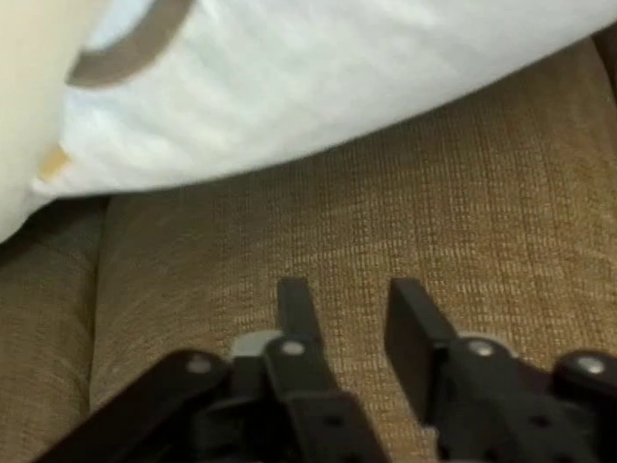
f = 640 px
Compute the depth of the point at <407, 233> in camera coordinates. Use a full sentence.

The point at <407, 233> sits 50.0 centimetres from the camera.

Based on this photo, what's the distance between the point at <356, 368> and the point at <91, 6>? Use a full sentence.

The point at <356, 368> and the point at <91, 6> sit about 36.8 centimetres from each other.

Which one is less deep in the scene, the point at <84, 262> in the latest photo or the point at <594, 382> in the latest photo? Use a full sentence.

In the depth comparison of the point at <84, 262> in the latest photo and the point at <594, 382> in the latest photo, the closer one is the point at <594, 382> in the latest photo.

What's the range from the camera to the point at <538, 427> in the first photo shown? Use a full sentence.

Seen from the camera, the point at <538, 427> in the first photo shown lies at a depth of 10.0 centimetres.

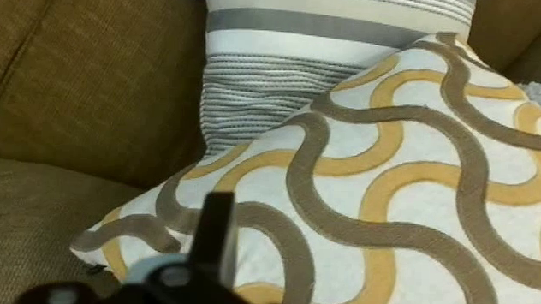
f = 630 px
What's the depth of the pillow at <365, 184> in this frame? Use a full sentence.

The distance between the lens and the pillow at <365, 184> is 48.6 centimetres.

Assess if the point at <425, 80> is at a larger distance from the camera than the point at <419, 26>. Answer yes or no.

No

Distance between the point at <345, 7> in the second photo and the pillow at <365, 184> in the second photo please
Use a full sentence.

The real-world distance between the point at <345, 7> in the second photo and the pillow at <365, 184> in the second photo is approximately 27.2 centimetres.

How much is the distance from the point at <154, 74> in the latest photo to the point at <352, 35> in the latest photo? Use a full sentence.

The Euclidean distance from the point at <154, 74> in the latest photo to the point at <352, 35> in the latest photo measures 25.0 centimetres.

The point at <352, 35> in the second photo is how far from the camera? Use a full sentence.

The camera sees the point at <352, 35> in the second photo at a depth of 68.9 centimetres.

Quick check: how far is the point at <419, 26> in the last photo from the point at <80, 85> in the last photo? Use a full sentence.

The direct distance between the point at <419, 26> in the last photo and the point at <80, 85> in the last photo works out to 40.8 centimetres.

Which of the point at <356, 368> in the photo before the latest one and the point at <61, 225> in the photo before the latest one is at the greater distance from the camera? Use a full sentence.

Of the point at <356, 368> in the photo before the latest one and the point at <61, 225> in the photo before the latest one, the camera is farther from the point at <61, 225> in the photo before the latest one.

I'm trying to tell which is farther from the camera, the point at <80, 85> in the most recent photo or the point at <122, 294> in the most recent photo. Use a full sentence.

For the point at <80, 85> in the most recent photo versus the point at <122, 294> in the most recent photo, the deeper object is the point at <80, 85> in the most recent photo.

